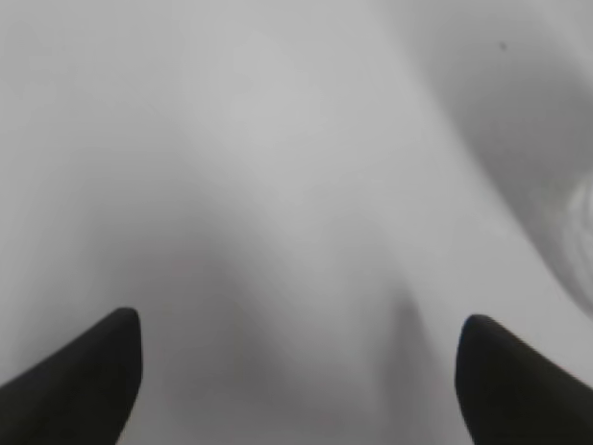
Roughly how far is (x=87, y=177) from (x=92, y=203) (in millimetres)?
11

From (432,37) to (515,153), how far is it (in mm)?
64

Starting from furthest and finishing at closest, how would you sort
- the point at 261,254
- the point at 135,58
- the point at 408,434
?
the point at 135,58 → the point at 261,254 → the point at 408,434

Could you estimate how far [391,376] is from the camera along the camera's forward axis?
0.500 feet

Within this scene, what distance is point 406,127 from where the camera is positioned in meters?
0.19

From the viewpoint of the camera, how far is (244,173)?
180mm

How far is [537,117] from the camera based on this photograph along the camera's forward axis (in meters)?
0.19

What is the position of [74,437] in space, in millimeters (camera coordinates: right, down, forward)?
(-40, 39, 88)

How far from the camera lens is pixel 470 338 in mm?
112

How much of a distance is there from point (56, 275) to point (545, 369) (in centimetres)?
15.0

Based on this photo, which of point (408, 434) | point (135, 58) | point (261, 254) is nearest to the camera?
point (408, 434)

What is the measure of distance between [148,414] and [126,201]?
0.07 m

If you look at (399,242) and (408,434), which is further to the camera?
(399,242)

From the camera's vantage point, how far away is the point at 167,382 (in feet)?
0.50

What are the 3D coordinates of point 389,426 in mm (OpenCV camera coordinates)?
(28, 62, 147)

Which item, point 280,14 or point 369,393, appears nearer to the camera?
point 369,393

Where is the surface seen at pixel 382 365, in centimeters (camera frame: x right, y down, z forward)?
(2.8, 4.6, 15.4)

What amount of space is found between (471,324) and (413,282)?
0.167 ft

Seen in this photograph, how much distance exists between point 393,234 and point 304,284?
0.04m

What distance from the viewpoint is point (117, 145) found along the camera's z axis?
185 millimetres

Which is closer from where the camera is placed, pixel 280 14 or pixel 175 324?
pixel 175 324

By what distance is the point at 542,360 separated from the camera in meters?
0.10

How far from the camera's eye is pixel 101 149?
184mm
